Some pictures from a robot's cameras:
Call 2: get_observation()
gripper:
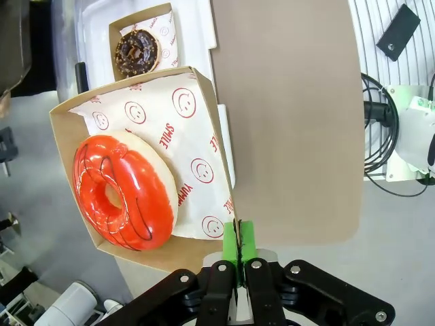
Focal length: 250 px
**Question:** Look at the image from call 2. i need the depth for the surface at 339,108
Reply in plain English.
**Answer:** I'd say 387 mm.

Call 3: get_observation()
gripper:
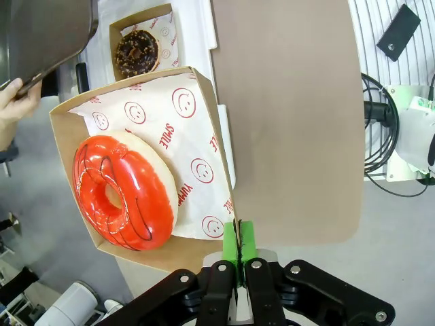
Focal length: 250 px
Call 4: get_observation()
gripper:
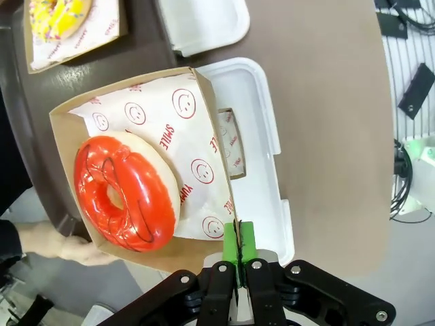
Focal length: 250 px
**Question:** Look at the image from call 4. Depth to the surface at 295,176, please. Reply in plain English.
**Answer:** Close to 472 mm.

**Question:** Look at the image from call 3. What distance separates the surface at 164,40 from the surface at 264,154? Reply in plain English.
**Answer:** Best guess: 270 mm.

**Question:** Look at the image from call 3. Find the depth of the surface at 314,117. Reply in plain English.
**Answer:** That's 400 mm.

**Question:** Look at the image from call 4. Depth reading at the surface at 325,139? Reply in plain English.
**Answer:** Close to 442 mm.

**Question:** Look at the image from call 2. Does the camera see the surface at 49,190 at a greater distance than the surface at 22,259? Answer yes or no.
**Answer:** no

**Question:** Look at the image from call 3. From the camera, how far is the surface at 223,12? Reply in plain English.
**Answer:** I'd say 368 mm.

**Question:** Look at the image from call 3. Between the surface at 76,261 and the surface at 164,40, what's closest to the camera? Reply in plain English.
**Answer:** The surface at 164,40 is the nearer one.

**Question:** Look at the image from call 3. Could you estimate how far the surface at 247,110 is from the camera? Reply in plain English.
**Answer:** Looks like 414 mm.

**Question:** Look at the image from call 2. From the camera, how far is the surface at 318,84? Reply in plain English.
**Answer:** Approximately 381 mm.

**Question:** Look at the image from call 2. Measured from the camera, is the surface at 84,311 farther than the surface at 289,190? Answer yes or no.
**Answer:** yes

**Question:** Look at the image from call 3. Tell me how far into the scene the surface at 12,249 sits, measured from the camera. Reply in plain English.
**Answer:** Roughly 2051 mm from the viewpoint.

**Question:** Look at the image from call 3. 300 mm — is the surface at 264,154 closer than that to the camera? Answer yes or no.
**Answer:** no

